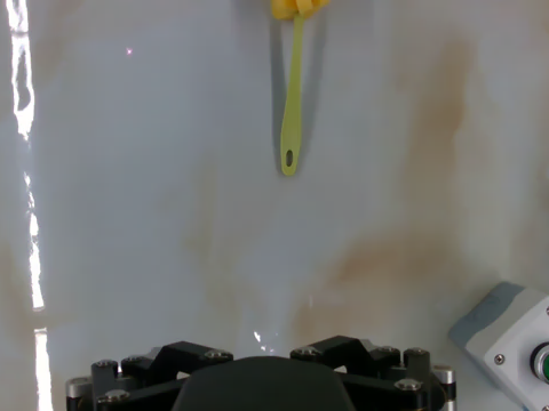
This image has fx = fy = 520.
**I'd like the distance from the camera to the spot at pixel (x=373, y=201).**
Looking through the camera, the spot at pixel (x=373, y=201) is about 444 millimetres away.

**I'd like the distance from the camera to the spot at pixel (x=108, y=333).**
Looking through the camera, the spot at pixel (x=108, y=333) is about 436 millimetres away.

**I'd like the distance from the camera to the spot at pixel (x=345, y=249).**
Looking through the camera, the spot at pixel (x=345, y=249) is about 444 millimetres away.

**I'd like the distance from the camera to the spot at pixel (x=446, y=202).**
Looking through the camera, the spot at pixel (x=446, y=202) is about 447 millimetres away.

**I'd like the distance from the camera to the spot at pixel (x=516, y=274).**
Looking through the camera, the spot at pixel (x=516, y=274) is about 449 millimetres away.

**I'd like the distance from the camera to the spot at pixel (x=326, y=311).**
Looking through the camera, the spot at pixel (x=326, y=311) is about 443 millimetres away.

